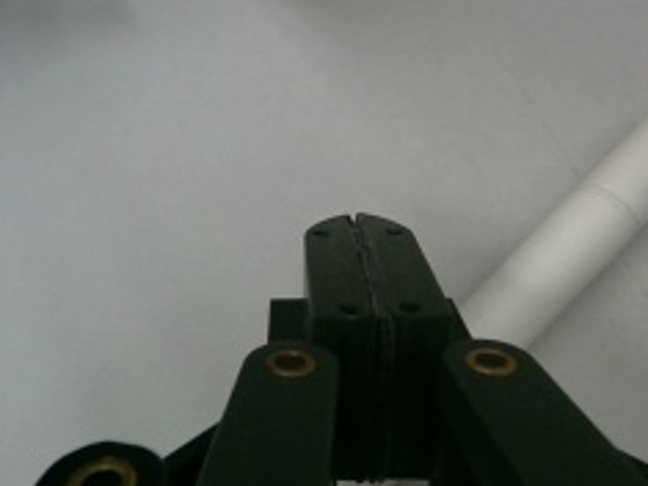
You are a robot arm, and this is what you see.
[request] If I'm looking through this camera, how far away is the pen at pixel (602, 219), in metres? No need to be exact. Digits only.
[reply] 0.11
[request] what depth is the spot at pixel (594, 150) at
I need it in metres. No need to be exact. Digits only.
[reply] 0.12
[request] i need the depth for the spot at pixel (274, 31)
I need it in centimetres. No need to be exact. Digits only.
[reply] 16
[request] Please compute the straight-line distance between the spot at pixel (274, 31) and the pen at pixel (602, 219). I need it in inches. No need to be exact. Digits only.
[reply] 4
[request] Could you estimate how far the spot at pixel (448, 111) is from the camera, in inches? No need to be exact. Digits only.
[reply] 5
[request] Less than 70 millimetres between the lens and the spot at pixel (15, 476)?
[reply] No
